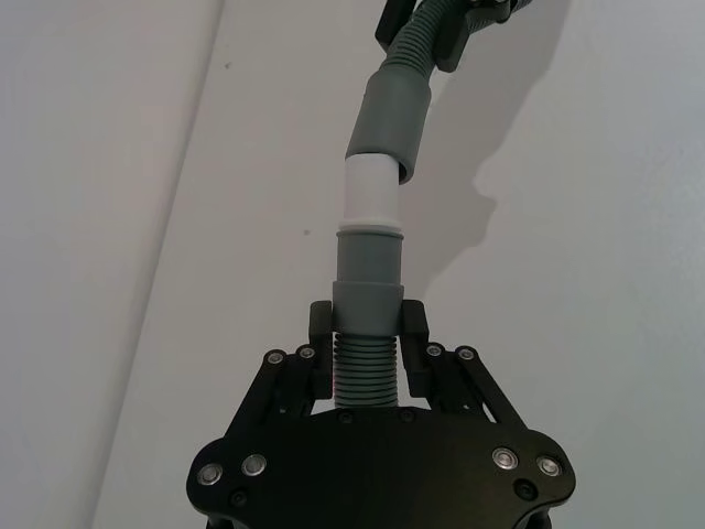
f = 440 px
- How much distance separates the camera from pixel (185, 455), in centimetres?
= 27.7
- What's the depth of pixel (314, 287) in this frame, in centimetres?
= 31.5
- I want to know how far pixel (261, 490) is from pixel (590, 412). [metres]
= 0.193
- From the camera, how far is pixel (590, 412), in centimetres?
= 21.9
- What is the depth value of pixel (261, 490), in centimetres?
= 9.0
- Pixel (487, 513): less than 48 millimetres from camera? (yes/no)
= no
